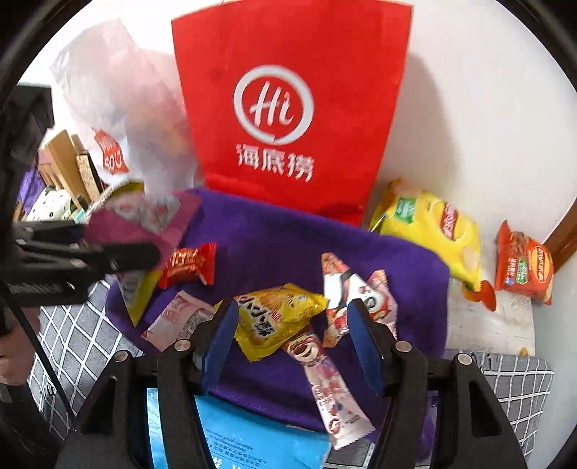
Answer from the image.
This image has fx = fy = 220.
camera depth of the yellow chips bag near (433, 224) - 249 millimeters.
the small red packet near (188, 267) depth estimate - 220 millimeters.
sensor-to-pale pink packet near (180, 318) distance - 182 millimeters.
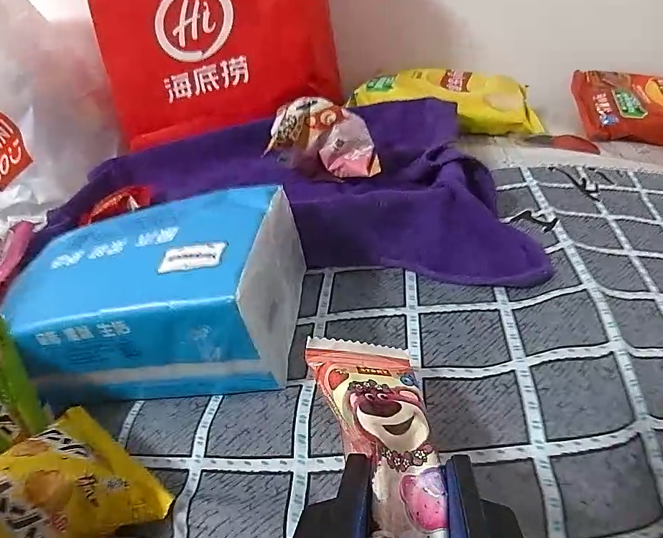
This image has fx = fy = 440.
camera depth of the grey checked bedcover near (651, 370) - 139 millimeters.
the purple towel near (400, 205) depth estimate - 214 millimeters.
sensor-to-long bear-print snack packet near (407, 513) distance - 91 millimeters.
